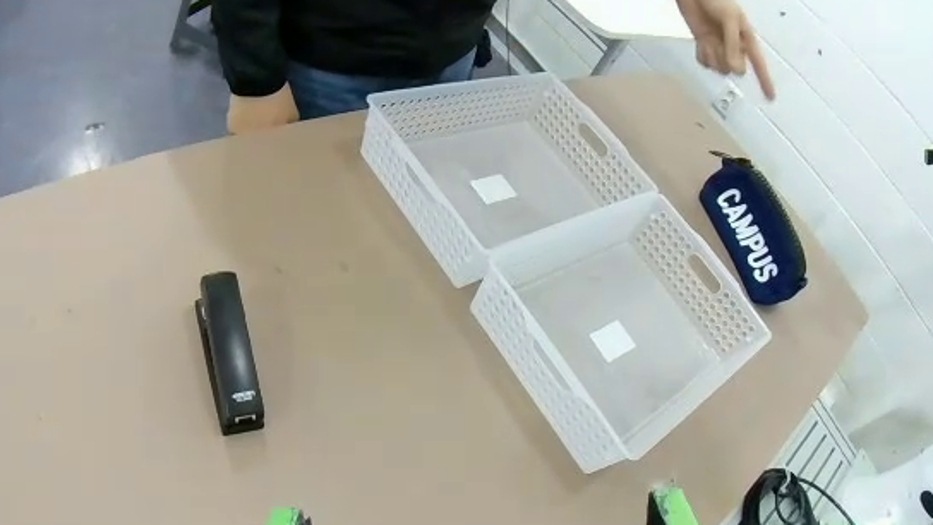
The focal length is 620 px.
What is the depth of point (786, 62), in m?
1.774
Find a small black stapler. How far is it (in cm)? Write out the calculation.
Location: (222, 319)
Edges: (212, 275), (245, 431)
Size in the image = sqrt((245 - 212)^2 + (431 - 275)^2) = 159 px
Physical size ≈ 11.8 cm
Distance from the camera = focal length * physical size / size in the image = 620 * 11.8 / 159 = 46.0 cm
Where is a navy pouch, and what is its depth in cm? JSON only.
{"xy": [740, 201], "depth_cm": 76.4}
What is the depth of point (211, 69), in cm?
184.4
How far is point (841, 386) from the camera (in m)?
1.987
